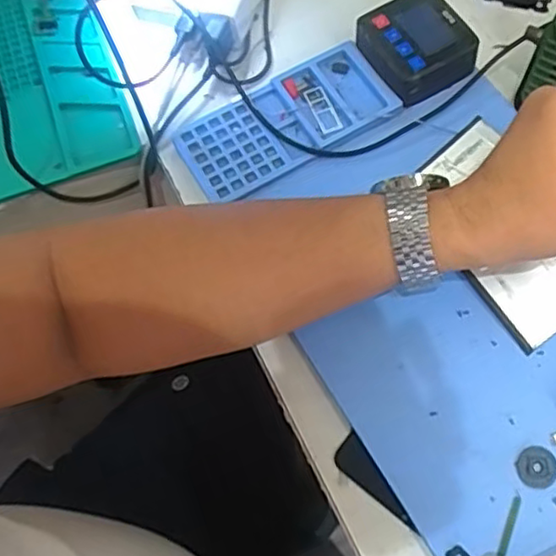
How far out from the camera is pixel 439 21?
446 millimetres

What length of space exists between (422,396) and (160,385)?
0.292 meters

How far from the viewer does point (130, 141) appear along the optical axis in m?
0.468

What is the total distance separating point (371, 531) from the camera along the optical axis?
370 mm

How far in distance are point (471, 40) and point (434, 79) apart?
0.039 metres

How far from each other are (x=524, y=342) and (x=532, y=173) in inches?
5.06

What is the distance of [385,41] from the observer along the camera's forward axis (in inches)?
17.33

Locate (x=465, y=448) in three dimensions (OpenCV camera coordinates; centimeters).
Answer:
(10.8, 9.7, 37.4)

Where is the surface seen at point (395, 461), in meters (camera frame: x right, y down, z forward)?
(0.068, 0.103, 0.377)

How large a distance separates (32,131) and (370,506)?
1.131 feet

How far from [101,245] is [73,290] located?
0.094ft

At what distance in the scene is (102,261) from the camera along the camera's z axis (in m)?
0.375

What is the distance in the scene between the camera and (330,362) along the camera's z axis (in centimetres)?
39.8

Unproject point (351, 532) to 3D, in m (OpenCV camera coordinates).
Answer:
(0.042, 0.138, 0.371)

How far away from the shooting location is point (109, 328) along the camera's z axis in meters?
0.378

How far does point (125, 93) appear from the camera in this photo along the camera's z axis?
0.458 meters

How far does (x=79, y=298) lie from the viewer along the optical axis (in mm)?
374

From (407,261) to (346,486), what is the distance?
0.135 meters
